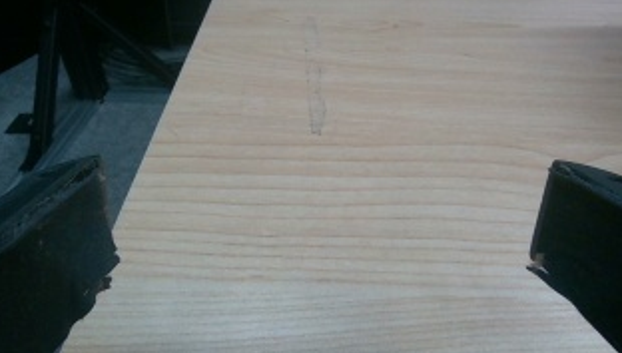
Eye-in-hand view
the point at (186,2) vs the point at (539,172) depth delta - 1.190m
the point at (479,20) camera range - 0.459m
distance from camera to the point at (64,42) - 1.144m
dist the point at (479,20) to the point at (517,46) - 0.059m
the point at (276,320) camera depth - 0.209m
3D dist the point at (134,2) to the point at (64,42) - 0.375m
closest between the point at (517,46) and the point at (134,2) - the point at (517,46)
